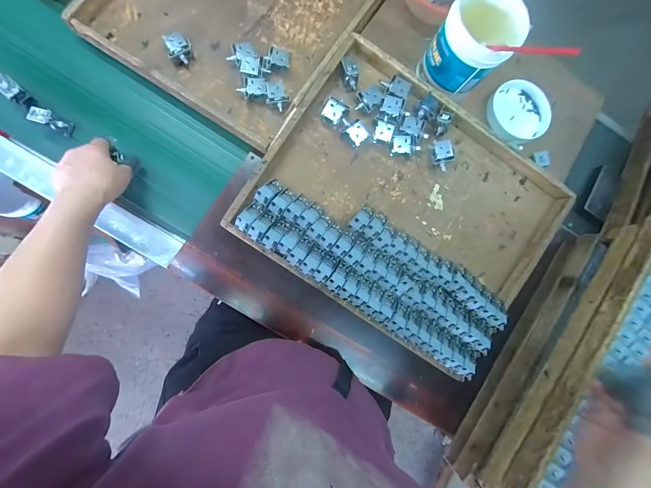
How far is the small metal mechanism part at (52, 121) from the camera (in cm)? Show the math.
Edge pixels: (27, 110), (73, 130)
Real span ≈ 8.1 cm
Span in pixels = √((73 − 27)² + (130 − 110)²) = 50 px
Focal length ≈ 280 px
Distance from the camera = focal length × real span ÷ span in pixels = 280 × 8.1 ÷ 50 = 45.4 cm
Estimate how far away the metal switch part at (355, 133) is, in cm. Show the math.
Edge pixels: (344, 119), (363, 142)
Real span ≈ 5.4 cm
Span in pixels = √((363 − 344)² + (142 − 119)²) = 30 px
Distance from the camera = focal length × real span ÷ span in pixels = 280 × 5.4 ÷ 30 = 50.4 cm
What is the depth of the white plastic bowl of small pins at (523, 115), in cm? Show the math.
Edge pixels: (485, 111), (551, 111)
Real span ≈ 13.2 cm
Span in pixels = 551 − 485 = 66 px
Distance from the camera = focal length × real span ÷ span in pixels = 280 × 13.2 ÷ 66 = 56.0 cm
